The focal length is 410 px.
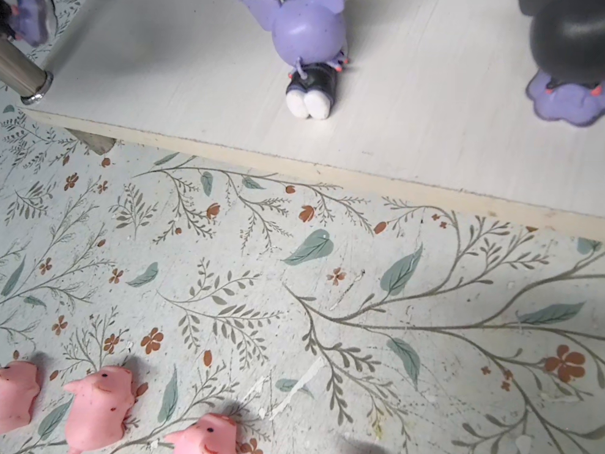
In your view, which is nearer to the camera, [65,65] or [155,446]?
[155,446]

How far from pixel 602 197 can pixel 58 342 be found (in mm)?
349

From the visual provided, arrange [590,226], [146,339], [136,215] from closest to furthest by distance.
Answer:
[590,226]
[146,339]
[136,215]

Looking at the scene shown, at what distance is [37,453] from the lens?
0.919ft

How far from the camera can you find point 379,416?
19.6 cm

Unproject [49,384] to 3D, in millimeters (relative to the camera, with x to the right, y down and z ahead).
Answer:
(-175, 105, 303)

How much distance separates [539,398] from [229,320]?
177 millimetres

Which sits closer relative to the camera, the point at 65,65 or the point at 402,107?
the point at 402,107

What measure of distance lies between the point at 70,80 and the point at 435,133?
11.30 inches

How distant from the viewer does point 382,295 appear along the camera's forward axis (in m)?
0.224

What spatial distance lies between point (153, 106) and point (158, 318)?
0.128 m

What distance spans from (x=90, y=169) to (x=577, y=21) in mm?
388

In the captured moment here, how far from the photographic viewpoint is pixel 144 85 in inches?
11.54

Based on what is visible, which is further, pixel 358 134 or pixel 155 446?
pixel 155 446

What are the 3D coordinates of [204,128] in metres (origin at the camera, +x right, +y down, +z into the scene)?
(-0.054, -0.051, 0.246)

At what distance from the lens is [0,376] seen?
287mm

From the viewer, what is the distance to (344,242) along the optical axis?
0.250 metres

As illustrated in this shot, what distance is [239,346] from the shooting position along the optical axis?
250 mm

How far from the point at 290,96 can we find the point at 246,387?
150 millimetres

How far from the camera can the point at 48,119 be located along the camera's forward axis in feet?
1.109

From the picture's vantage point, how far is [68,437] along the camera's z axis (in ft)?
0.803

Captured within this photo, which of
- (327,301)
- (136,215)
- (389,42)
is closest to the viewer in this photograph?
(389,42)

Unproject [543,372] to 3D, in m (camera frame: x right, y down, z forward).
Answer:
(0.110, 0.062, 0.173)
